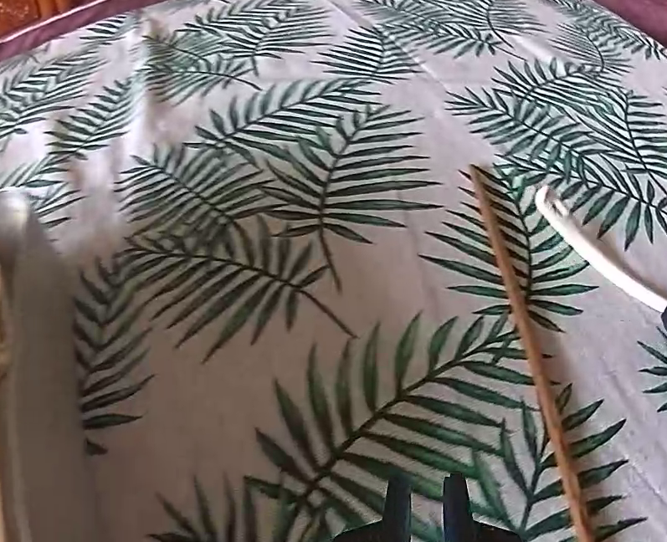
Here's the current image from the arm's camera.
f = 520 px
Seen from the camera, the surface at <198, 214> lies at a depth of 25.8 centimetres.
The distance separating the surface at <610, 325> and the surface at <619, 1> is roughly 85.9 centimetres.
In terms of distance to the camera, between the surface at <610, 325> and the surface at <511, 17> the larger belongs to the surface at <511, 17>.
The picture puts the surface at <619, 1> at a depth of 75.1 centimetres.
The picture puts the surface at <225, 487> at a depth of 16.5 centimetres.
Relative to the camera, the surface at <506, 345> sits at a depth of 19.7 centimetres.
